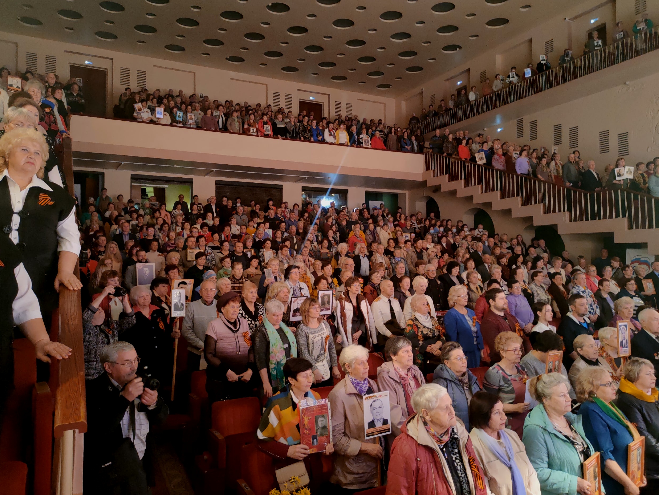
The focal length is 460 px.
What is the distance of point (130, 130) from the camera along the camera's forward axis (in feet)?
35.4

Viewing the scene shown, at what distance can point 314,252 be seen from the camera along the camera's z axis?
858 cm

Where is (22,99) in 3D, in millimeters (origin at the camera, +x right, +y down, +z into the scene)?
(-1615, -779, 2449)

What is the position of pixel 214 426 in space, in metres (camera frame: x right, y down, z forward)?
(-0.75, 1.17, 3.02)

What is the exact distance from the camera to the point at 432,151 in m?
14.0

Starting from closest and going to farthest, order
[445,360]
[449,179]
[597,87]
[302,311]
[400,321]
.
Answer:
[445,360] < [302,311] < [400,321] < [597,87] < [449,179]

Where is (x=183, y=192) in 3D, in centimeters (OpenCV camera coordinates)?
(-442, -166, 1405)

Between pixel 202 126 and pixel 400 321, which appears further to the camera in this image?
pixel 202 126

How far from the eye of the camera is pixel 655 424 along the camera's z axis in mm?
3141

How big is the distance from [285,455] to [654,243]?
28.8 feet

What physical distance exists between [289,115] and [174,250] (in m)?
7.87

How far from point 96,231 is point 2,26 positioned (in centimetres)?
887

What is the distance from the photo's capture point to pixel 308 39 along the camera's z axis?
1359 centimetres

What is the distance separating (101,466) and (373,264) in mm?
6508

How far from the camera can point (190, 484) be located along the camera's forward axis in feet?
10.5

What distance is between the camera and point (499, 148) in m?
12.1

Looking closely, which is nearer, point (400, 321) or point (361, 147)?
point (400, 321)

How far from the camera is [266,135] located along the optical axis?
12362 millimetres

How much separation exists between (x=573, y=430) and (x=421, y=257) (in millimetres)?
6758

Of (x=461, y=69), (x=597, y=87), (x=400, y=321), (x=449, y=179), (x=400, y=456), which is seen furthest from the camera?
(x=461, y=69)

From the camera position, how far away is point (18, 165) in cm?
190

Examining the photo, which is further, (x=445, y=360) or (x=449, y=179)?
(x=449, y=179)

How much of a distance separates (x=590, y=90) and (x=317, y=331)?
11.1m
